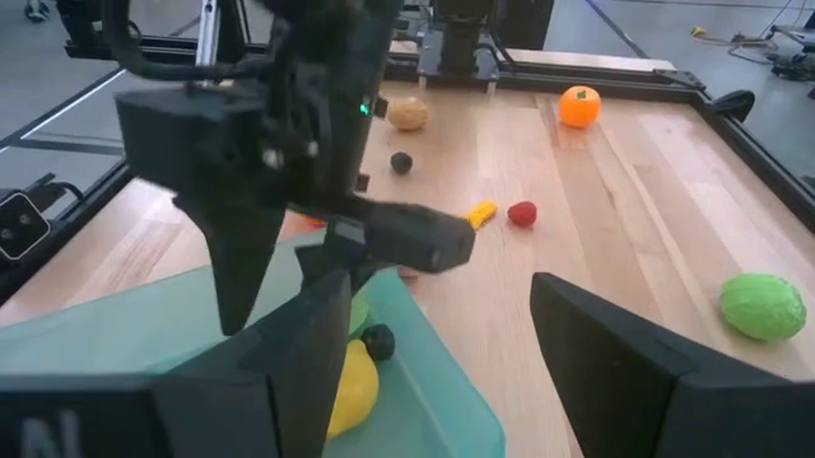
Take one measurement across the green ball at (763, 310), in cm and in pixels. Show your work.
True span ≈ 5.0 cm
Edge pixels: (763, 274), (763, 340)
Span in the image = 340 − 274 = 66 px
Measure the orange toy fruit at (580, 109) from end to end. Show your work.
True span ≈ 5.3 cm
Edge pixels: (580, 85), (580, 126)
Span in the image = 126 − 85 = 41 px
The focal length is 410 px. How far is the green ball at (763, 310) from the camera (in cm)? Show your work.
Depth = focal length × true span ÷ span in the image = 410 × 5.0 ÷ 66 = 31.1 cm
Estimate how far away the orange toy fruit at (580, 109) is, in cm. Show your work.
Depth = focal length × true span ÷ span in the image = 410 × 5.3 ÷ 41 = 53.0 cm
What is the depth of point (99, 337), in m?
0.255
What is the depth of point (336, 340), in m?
0.090
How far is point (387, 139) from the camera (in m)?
0.515
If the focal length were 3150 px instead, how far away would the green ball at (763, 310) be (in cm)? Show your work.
Depth = focal length × true span ÷ span in the image = 3150 × 5.0 ÷ 66 = 238.6 cm
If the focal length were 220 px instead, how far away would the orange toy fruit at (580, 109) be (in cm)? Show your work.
Depth = focal length × true span ÷ span in the image = 220 × 5.3 ÷ 41 = 28.4 cm
